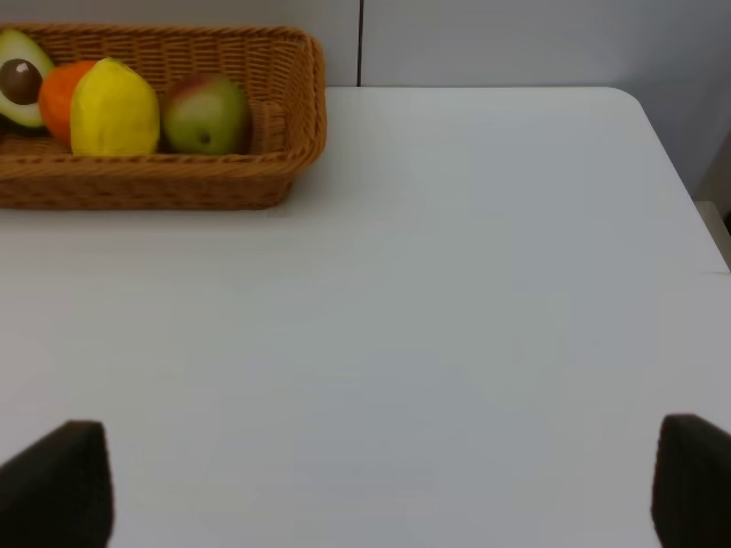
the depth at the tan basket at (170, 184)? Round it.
52 centimetres, roughly.
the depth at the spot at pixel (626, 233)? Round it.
55 centimetres, roughly.
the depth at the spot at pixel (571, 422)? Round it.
43 centimetres, roughly.
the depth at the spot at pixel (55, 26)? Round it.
61 centimetres, roughly.
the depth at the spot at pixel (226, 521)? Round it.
38 centimetres, roughly.
